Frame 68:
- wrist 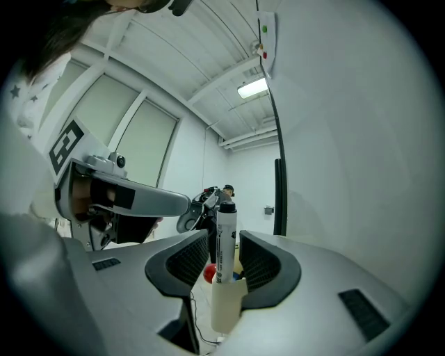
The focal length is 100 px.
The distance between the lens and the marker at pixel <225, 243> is 9.1 centimeters.
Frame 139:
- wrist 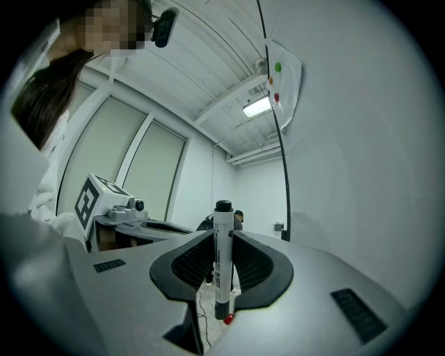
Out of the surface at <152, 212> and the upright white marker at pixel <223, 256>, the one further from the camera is the surface at <152, 212>.
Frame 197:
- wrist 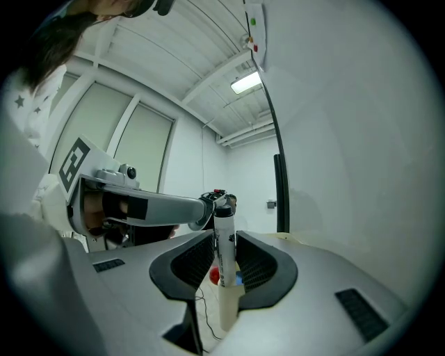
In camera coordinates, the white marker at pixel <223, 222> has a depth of 9.1 centimeters.
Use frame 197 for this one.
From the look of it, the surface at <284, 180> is 19.1 centimeters from the camera.
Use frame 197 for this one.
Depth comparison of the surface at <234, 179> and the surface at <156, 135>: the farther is the surface at <234, 179>.
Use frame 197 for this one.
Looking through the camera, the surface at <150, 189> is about 144.2 centimeters away.
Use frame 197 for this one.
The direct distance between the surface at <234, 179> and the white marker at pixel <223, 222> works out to 251.5 centimeters.
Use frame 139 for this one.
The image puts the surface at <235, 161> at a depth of 269.5 centimeters.
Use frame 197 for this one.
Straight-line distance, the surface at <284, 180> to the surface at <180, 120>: 215.8 centimeters.
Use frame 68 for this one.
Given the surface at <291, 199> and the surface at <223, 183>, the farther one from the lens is the surface at <223, 183>.
